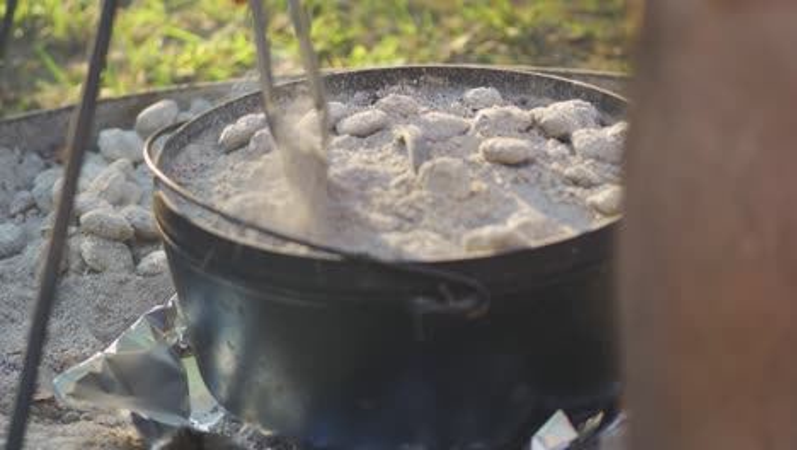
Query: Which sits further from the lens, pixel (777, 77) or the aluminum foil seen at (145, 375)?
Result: aluminum foil seen at (145, 375)
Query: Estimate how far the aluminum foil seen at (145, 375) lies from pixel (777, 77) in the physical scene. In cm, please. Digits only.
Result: 53.2
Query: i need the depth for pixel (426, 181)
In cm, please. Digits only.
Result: 105.1
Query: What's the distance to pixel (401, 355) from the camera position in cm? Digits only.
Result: 101.3
